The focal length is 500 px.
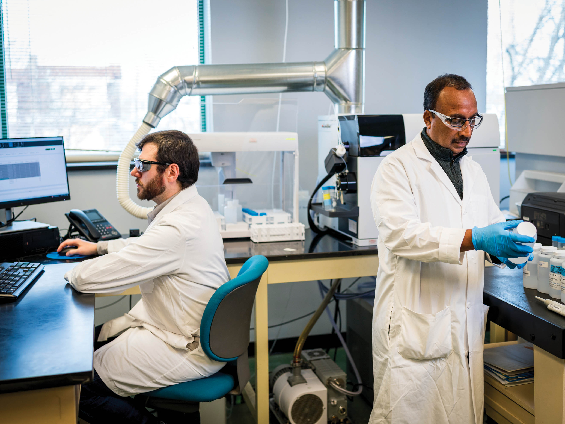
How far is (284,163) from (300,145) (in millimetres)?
495

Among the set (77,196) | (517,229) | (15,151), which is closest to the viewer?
(517,229)

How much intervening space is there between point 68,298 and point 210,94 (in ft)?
4.51

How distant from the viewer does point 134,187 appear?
2732 millimetres

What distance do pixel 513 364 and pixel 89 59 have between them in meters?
2.54

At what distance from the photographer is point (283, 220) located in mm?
2471

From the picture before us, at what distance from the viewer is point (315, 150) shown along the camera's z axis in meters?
3.03

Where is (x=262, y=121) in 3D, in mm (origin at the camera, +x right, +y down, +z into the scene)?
(-109, -487, 2682)

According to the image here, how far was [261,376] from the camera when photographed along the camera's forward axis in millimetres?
2133

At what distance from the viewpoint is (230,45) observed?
2.84 metres

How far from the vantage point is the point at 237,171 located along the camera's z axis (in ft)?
8.11

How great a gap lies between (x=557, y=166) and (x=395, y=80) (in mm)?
1065

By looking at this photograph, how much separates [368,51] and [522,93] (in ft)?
3.01

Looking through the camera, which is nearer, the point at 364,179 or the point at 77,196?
the point at 364,179

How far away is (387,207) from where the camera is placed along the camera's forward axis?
1.57 m

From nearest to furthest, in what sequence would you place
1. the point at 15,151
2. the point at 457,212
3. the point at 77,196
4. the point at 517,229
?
the point at 517,229 → the point at 457,212 → the point at 15,151 → the point at 77,196

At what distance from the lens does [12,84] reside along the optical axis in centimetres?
269

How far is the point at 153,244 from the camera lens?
1.52 m

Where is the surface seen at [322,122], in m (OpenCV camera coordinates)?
(0.21, -0.48, 2.67)

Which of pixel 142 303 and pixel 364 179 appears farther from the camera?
pixel 364 179

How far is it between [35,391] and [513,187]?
255 centimetres

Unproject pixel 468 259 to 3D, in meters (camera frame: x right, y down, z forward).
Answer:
(0.60, 0.15, 1.61)

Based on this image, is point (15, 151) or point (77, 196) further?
point (77, 196)
